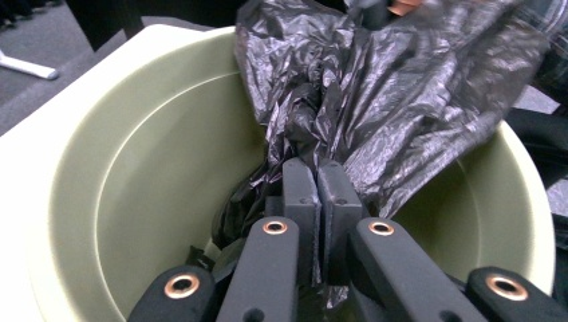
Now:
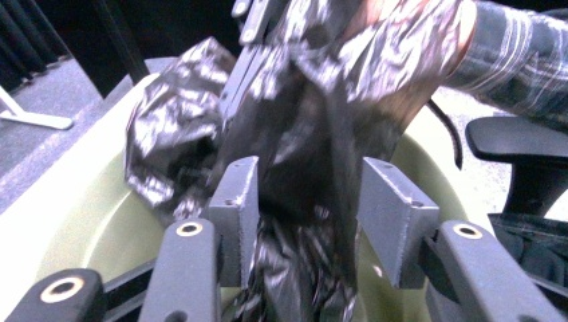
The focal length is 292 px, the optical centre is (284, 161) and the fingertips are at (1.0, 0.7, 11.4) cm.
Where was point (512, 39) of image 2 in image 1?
[556, 9]
